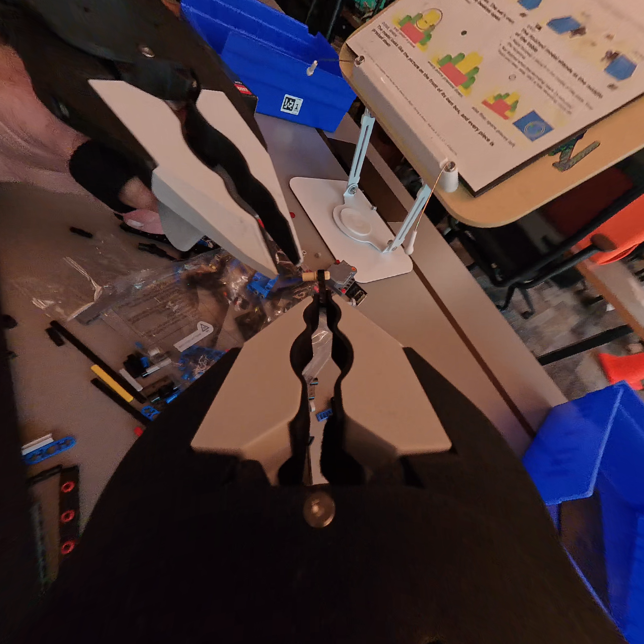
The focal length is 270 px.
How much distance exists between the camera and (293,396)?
0.076 m

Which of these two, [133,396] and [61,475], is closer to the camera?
[61,475]

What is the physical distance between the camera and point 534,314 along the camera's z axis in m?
2.409

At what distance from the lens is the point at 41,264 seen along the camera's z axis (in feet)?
0.759

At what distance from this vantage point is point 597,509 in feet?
1.261

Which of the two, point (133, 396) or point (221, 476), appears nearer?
point (221, 476)

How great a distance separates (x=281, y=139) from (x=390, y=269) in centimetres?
33.1

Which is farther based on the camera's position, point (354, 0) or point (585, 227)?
point (354, 0)

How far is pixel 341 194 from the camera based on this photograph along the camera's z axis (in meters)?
0.508

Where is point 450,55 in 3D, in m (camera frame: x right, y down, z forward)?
(0.150, -0.311, 0.315)

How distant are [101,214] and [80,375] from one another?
0.572ft

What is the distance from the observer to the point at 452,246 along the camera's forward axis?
2.461 meters

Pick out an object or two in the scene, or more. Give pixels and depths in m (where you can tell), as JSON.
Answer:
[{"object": "wooden board", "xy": [520, 192], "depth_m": 0.276}, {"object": "tan cross-peg", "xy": [313, 276]}]

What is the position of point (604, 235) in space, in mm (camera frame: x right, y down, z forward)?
(1232, -378, 1178)

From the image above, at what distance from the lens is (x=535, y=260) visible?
46.71 inches

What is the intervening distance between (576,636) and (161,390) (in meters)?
0.244

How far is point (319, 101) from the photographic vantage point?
0.549 meters

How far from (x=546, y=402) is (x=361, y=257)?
16.02 inches
